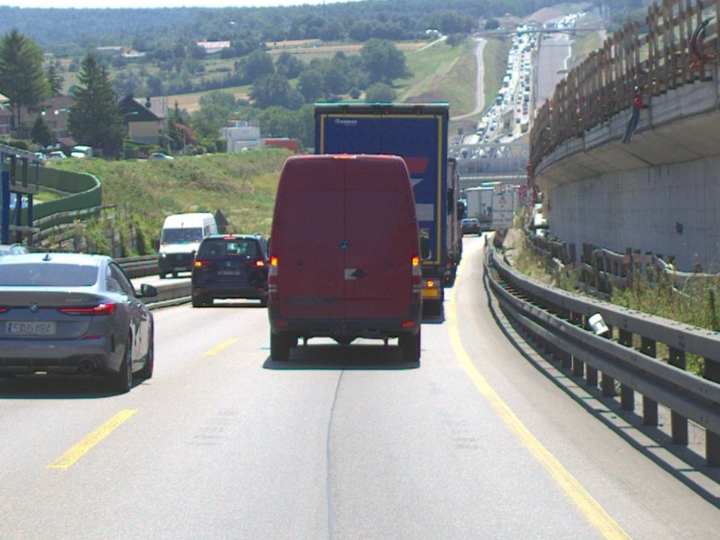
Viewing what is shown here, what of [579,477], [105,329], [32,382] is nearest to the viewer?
[579,477]

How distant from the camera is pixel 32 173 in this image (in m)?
61.4

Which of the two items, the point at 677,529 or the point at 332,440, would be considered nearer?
the point at 677,529

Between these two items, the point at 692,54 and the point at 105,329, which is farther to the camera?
the point at 692,54

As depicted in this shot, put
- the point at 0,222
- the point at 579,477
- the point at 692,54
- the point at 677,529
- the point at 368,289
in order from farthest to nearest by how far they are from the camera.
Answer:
the point at 0,222 → the point at 692,54 → the point at 368,289 → the point at 579,477 → the point at 677,529

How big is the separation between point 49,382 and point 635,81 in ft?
104

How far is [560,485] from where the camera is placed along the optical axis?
1711cm

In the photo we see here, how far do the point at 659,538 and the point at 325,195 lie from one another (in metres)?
18.2

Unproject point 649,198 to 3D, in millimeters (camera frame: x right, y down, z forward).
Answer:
(7956, -1938, 71180)

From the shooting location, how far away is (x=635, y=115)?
59127mm

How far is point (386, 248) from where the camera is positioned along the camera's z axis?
105 ft

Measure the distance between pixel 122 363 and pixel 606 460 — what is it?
7912mm

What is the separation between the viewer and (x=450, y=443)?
20.1 metres

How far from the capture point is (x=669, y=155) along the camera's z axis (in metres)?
59.0

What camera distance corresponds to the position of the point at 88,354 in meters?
25.4

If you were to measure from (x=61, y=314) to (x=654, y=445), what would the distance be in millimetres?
7518

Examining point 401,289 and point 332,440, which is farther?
point 401,289

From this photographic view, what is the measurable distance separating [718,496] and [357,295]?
15.7 m

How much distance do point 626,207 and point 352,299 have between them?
48.6 meters

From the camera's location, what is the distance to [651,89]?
176ft

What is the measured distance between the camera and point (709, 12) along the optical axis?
43.5 meters

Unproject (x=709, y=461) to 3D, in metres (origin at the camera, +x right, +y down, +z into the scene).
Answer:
(2.55, 1.38, 18.86)

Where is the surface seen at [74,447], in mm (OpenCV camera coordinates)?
(-2183, 1347, 19722)
